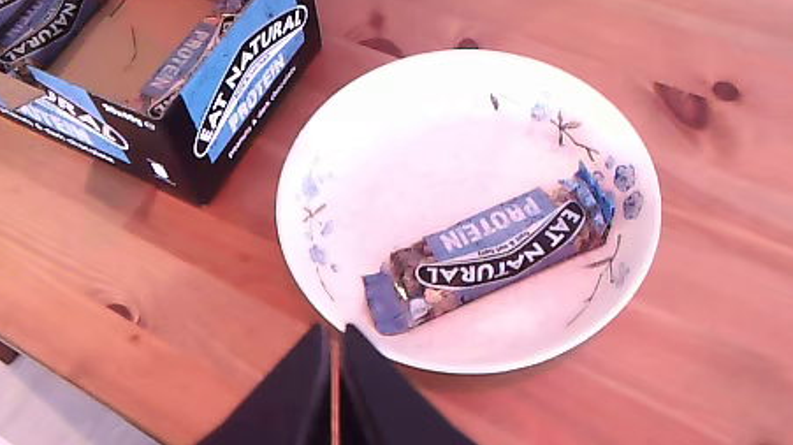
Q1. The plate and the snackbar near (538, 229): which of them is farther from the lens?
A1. The plate.

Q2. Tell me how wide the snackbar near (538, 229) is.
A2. Around 1.5 in.

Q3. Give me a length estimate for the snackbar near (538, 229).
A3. Around 5.3 in.

